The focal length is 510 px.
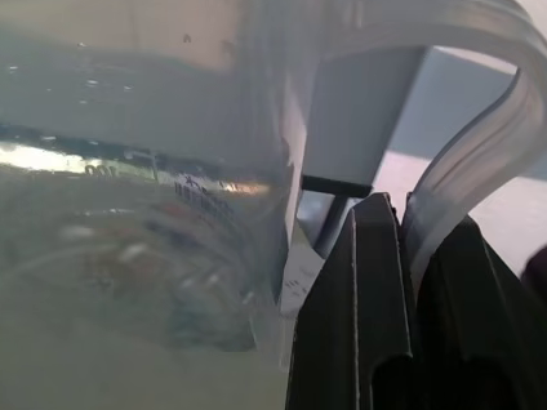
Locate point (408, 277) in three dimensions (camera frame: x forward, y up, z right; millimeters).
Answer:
(69, -10, 18)

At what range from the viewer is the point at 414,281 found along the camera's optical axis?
0.242 feet

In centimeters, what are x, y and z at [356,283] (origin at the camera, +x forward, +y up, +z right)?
(6.9, -1.0, 1.1)

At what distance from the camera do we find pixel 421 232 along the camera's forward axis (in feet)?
0.249

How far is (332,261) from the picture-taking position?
0.257 feet

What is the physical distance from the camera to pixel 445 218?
76 mm

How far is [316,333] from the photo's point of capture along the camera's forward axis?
0.070m

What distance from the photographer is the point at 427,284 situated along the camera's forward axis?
72 mm

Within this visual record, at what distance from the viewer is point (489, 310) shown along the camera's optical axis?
0.063m

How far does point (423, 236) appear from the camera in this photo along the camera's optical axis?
76 millimetres

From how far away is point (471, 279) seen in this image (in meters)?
0.067

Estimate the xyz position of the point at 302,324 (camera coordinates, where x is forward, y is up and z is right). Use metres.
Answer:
(0.073, -0.016, 0.004)
